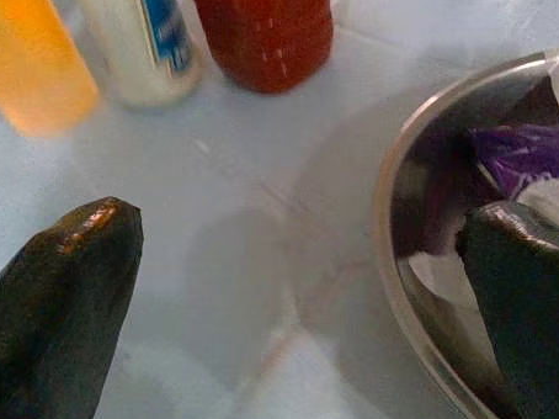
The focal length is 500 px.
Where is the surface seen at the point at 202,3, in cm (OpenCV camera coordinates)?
(-3.8, -10.1, 23.4)

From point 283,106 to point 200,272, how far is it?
0.328ft

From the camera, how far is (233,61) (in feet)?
0.819

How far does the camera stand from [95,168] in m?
0.242

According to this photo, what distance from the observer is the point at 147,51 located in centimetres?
23.6

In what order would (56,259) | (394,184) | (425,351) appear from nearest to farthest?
(56,259) < (425,351) < (394,184)

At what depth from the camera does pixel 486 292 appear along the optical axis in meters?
0.093

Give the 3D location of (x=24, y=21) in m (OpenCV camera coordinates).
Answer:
(-0.122, -0.089, 0.224)

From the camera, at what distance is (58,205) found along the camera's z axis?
231mm

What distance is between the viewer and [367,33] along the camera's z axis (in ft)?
0.926

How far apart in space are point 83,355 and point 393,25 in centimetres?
26.4

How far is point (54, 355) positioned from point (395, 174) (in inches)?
5.11

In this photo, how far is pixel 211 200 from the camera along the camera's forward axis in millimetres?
218

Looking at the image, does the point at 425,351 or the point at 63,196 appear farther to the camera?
the point at 63,196

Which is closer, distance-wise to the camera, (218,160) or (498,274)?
(498,274)

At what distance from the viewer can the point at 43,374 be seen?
0.061 metres

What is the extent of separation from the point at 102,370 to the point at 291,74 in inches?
7.78

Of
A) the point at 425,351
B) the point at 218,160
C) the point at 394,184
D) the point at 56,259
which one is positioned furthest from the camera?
the point at 218,160

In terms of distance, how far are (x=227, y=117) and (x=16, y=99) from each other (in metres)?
0.111

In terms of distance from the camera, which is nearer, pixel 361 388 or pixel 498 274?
pixel 498 274

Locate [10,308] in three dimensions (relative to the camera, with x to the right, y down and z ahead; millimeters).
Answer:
(-34, 13, 61)

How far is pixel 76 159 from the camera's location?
248 mm

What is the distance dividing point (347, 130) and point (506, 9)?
12.8 cm
